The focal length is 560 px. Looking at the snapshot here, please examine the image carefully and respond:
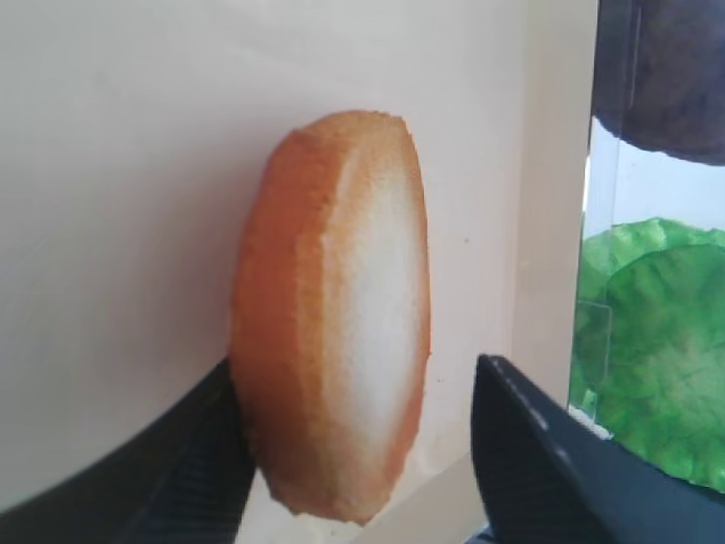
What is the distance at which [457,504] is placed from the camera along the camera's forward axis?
8.94 inches

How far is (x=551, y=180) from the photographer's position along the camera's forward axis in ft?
0.73

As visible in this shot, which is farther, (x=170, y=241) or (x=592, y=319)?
(x=592, y=319)

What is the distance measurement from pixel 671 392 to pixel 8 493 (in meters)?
0.26

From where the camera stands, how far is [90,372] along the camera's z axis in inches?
4.87

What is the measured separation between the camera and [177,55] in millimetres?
121

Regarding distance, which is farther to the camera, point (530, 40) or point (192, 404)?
point (530, 40)

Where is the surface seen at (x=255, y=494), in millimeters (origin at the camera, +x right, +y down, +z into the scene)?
(-31, 64, 165)

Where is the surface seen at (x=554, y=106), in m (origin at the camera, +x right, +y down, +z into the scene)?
(0.074, -0.064, 0.215)

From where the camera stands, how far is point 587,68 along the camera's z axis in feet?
0.68

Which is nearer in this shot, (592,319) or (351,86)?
(351,86)

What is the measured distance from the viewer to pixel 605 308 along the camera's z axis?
0.26 metres

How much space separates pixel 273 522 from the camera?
0.565ft

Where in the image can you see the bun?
(334,375)

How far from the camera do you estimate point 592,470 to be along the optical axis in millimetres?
76

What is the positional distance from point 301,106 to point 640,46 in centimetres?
15.0

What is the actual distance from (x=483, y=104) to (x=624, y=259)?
11.6 centimetres

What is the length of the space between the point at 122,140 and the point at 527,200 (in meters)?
0.16
